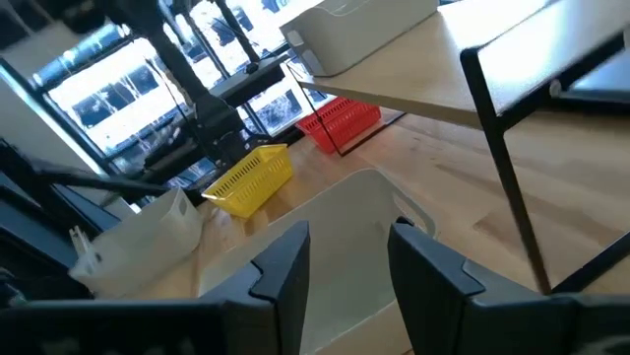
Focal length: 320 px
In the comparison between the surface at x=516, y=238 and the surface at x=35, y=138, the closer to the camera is the surface at x=516, y=238.
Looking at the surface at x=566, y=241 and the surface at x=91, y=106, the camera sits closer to the surface at x=566, y=241.
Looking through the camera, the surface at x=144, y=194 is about 784 mm away.
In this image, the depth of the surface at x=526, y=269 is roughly 240 mm.
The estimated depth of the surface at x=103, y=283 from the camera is 515 mm.
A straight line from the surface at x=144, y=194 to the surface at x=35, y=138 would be 2186 mm long.
